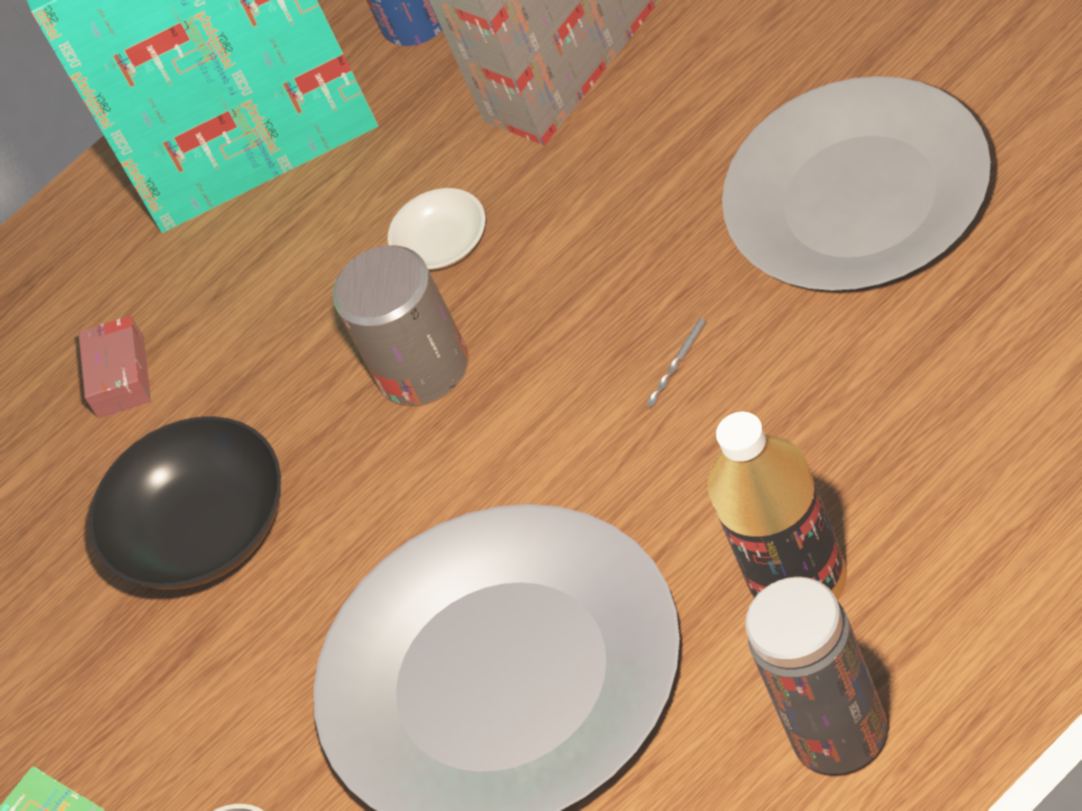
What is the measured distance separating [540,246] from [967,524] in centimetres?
44.3

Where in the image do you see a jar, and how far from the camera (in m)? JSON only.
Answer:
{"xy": [815, 675], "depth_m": 2.123}

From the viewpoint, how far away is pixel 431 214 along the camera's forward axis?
2.61 meters

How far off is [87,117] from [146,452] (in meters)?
1.49

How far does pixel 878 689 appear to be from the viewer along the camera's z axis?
225.6 cm

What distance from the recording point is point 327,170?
267.9cm

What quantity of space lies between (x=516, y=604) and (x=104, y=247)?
1.769 feet

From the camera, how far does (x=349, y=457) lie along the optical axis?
8.207 feet

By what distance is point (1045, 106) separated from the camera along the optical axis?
2511 mm

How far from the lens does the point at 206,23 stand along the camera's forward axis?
8.365 ft

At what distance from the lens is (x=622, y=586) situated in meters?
2.35

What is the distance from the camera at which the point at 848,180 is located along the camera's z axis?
251.7 centimetres

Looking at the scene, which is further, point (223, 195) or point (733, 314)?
point (223, 195)

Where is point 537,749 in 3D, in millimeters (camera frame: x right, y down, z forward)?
(-2, 238, 2300)

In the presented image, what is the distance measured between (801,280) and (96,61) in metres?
0.56

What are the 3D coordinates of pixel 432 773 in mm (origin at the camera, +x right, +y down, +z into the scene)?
(-75, 255, 2308)

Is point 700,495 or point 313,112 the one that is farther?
point 313,112
